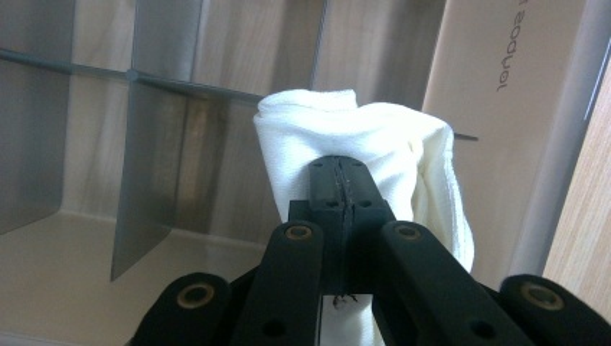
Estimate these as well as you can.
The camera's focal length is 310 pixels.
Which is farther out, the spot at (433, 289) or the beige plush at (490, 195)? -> not visible
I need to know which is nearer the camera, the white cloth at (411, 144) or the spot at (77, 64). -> the white cloth at (411, 144)
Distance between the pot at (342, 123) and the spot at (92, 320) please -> not in frame
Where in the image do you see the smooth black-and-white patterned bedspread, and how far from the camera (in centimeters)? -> not in frame
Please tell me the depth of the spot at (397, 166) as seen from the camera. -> ~11.0 cm
